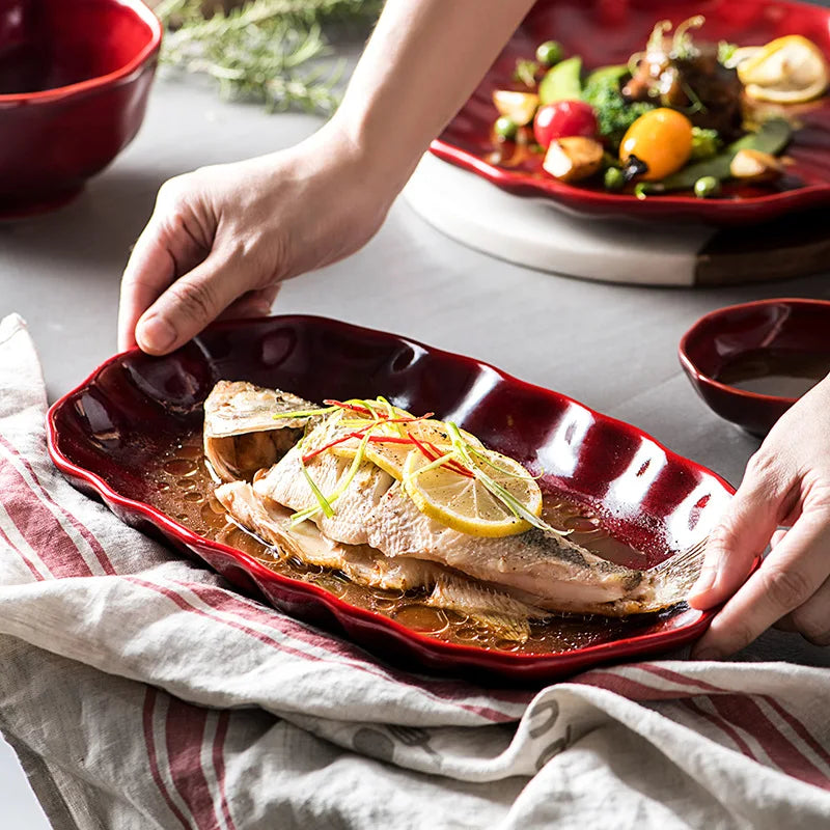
Prompt: Tell me how far it is between the broccoli floret seen at column 612, row 108 and the shredded green onion seen at column 498, row 487.
A: 41.3 cm
B: 90.5 cm
C: 18.8 cm
Response: A

Prompt: Teleop here, how wide is the shredded green onion seen at column 498, row 487 so I can set the jaws?
Response: 0.5 cm

Prompt: Work out whether the shredded green onion seen at column 498, row 487 or the yellow cherry tomato seen at column 659, row 142 is the more distant one.
A: the shredded green onion
B: the yellow cherry tomato
Response: B

Prompt: Say which is physically larger, the red oval plate seen at column 416, row 384 or the lemon slice seen at column 400, row 451.
A: the red oval plate
B: the lemon slice
Response: A

Prompt: How wide must the gripper open to fit around the broccoli floret seen at column 612, row 108?
A: 1.8 cm
B: 3.6 cm
Response: B

